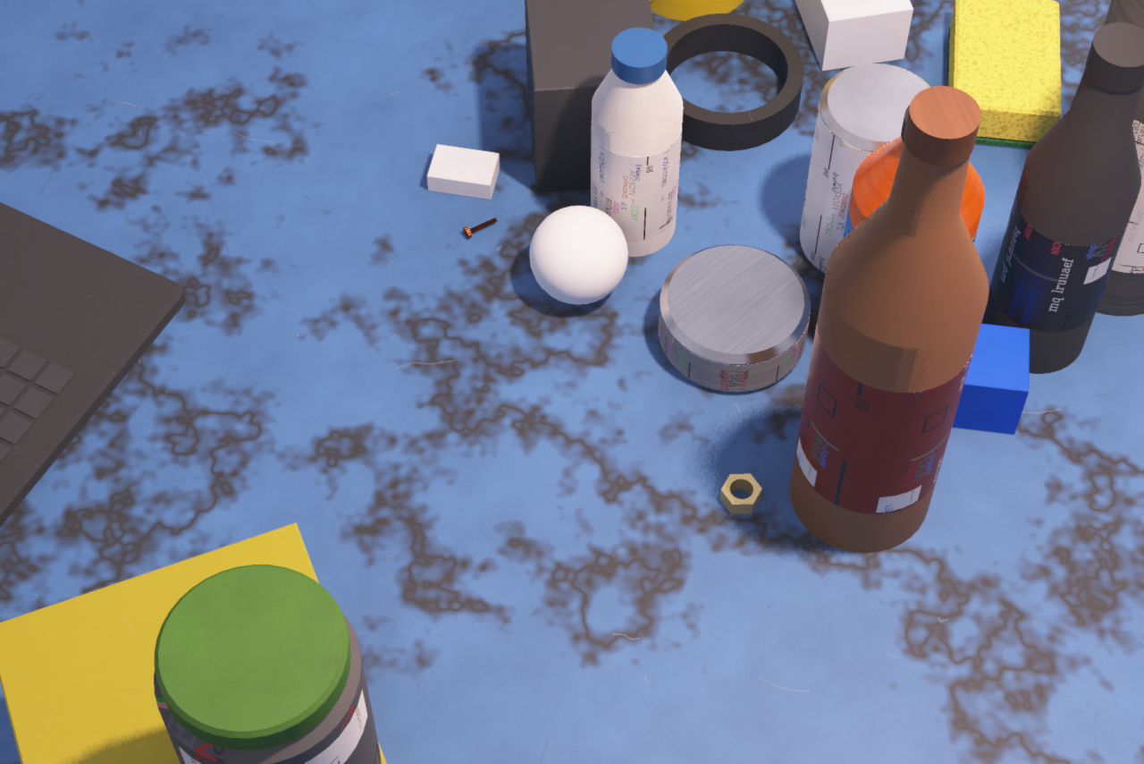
Distance from the block at 996,381 to the can at 734,318? Tell me briefly.

Approximately 147 mm.

Estimate the camera's range to the block at 996,381. Tell me briefly.

Approximately 1049 mm.

What is the direct line distance between the point at 635,131 and the point at 668,343? Tell me briefly.

My estimate is 120 mm.

From where this photo was taken, how far away is the nut at 741,484? Tell me briefly.

The nut at 741,484 sits about 1056 mm away.

Of the can at 734,318 and the point at 73,29, which lies nearer to the camera? Tell me briefly.

It's the can at 734,318.

Please report the distance between the lens and the point at 190,467. Tell me briefly.

Looks like 1069 mm.

